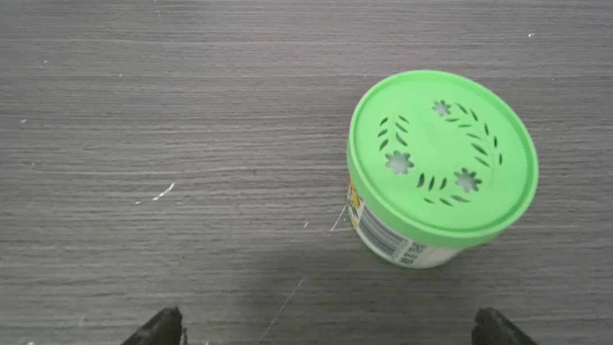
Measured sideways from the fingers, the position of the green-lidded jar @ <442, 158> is 0.041 meters to the right.
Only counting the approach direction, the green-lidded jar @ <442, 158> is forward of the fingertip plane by 0.040 meters.
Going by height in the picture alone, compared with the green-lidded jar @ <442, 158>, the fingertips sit lower.
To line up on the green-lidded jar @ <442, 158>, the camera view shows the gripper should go up.
